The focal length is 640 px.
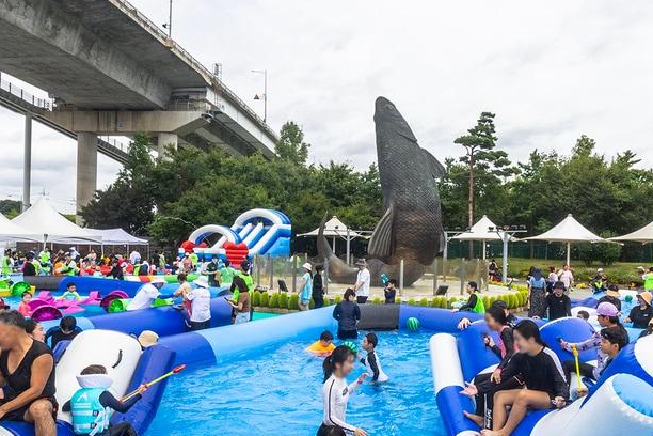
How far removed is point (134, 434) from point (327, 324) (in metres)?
7.67

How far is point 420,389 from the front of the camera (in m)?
8.52

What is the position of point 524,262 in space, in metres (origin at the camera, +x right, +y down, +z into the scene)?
(11.54, 2.64, 36.22)

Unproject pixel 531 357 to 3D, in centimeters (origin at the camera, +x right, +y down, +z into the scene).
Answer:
(160, 108, 473)

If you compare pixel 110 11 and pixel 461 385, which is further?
pixel 110 11

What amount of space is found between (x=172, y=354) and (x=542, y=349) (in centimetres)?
449

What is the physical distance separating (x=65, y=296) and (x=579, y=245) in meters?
30.9

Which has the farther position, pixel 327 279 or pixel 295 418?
pixel 327 279

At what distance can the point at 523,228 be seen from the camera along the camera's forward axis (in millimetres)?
40014

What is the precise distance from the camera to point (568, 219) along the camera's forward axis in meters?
24.8

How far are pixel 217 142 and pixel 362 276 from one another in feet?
146

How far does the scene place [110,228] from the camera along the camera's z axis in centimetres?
4022

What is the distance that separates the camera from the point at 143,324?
11.7 m

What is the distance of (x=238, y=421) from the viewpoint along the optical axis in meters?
6.90

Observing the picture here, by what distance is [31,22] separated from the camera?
31.2 m

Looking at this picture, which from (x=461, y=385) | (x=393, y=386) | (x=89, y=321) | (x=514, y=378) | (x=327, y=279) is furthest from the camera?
(x=327, y=279)

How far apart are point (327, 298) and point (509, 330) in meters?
11.7

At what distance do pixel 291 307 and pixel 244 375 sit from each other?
726cm

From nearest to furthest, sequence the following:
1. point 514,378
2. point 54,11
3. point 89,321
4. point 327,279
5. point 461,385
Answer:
1. point 514,378
2. point 461,385
3. point 89,321
4. point 327,279
5. point 54,11

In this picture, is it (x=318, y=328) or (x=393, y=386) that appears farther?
(x=318, y=328)

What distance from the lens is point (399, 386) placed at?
8.66m

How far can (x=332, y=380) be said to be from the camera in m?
5.24

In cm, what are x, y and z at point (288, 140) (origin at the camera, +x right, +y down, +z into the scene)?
(-296, -613, 5510)
